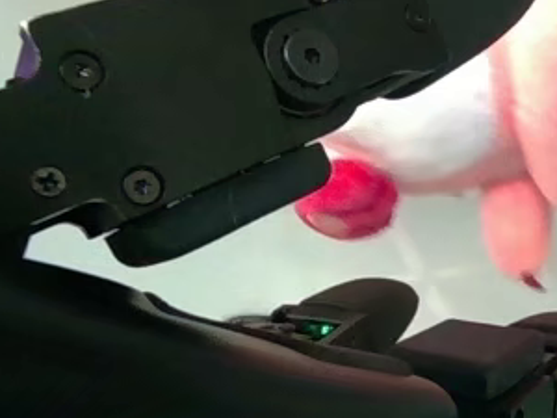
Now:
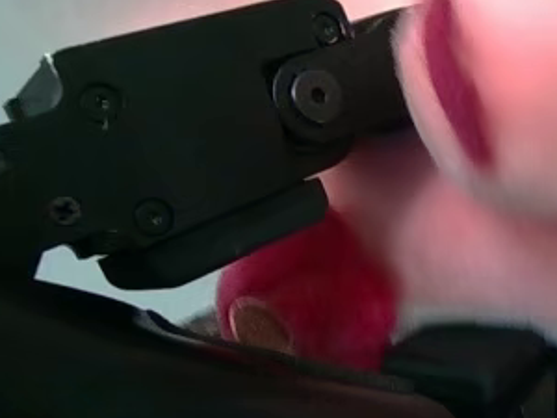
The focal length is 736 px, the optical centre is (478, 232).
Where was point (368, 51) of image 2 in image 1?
moved
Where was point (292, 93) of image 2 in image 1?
moved
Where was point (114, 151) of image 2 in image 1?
on the gripper
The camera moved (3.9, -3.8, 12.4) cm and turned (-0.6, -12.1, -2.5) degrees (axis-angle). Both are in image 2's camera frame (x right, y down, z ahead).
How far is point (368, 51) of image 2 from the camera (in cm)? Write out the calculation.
Match in image 1: it moved, so can't triangulate
Estimated depth: about 8.7 cm
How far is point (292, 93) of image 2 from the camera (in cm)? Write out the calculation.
Match in image 1: it moved, so can't triangulate
Estimated depth: about 8.1 cm
